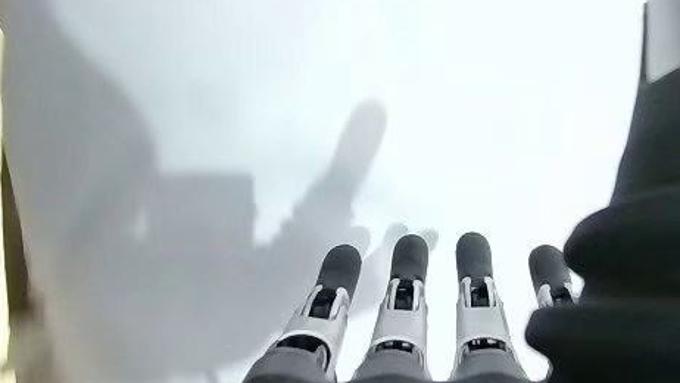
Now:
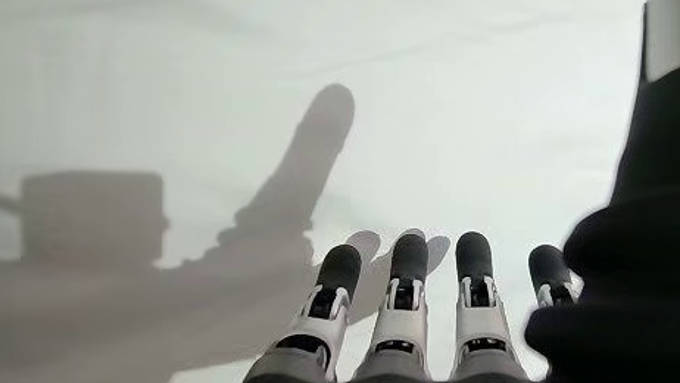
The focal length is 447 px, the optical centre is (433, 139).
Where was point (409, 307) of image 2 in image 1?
on the gripper
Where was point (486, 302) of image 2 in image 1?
on the gripper
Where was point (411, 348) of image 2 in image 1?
on the gripper
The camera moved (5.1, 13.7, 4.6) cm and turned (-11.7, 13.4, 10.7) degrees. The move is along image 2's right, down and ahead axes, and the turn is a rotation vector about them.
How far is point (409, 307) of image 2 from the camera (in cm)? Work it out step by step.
Same point in image 1: it moves with the camera, so can't triangulate
Depth by eye ≈ 10.8 cm
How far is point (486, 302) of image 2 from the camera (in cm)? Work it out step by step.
Same point in image 1: it moves with the camera, so can't triangulate
Depth by eye ≈ 11.3 cm
